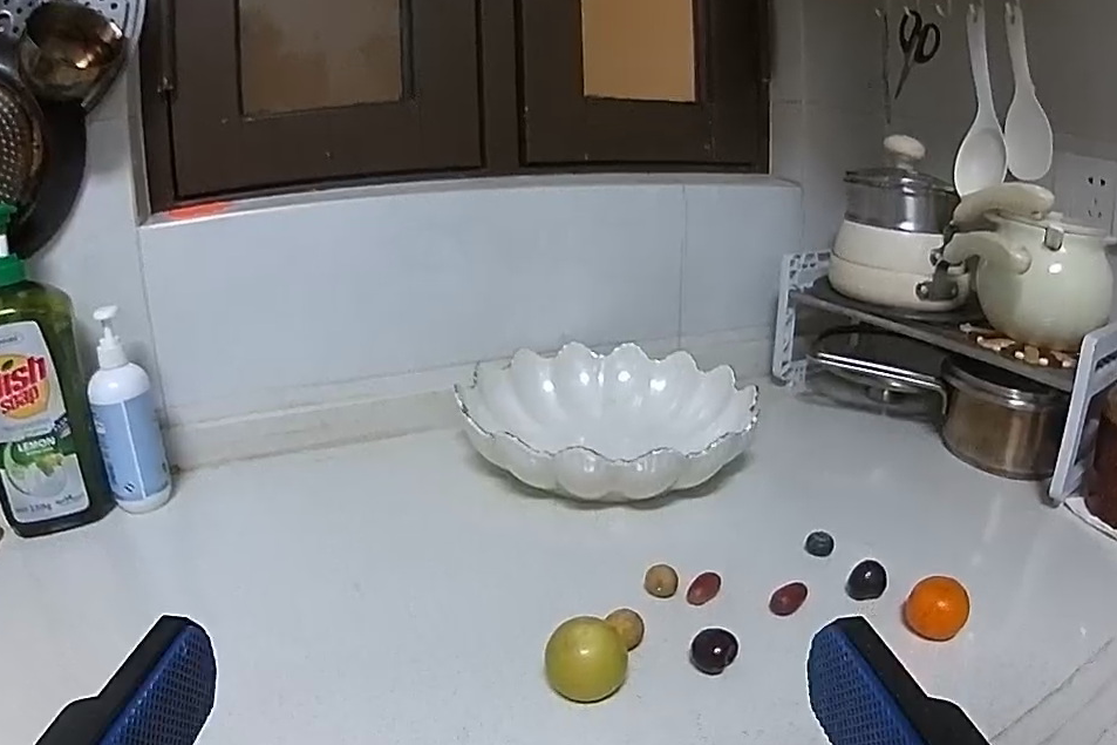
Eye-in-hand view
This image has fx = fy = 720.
Q: Which of these is closer to the viewer: the scalloped white bowl or the soap bottle @ x=21, y=357?
A: soap bottle
Q: what is distance of the yellow-green fruit @ x=587, y=658 to the camera
(in inches) Just the number.
A: 15.1
Q: Give your best guess for how wide the yellow-green fruit @ x=587, y=658 is. (in inches) Just the number.
A: 1.8
